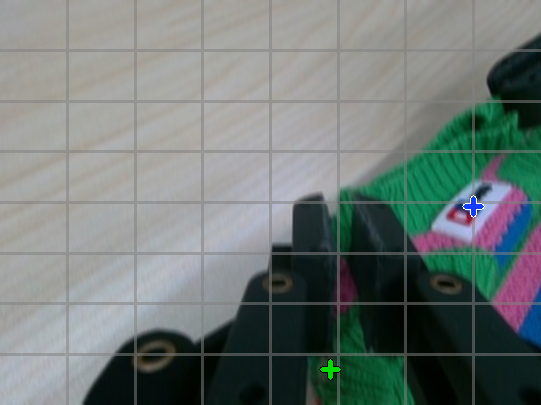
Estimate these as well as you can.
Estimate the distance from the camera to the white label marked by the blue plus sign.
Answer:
110 millimetres
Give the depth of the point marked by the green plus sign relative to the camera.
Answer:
94 millimetres
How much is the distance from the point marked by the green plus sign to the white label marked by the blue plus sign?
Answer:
66 millimetres
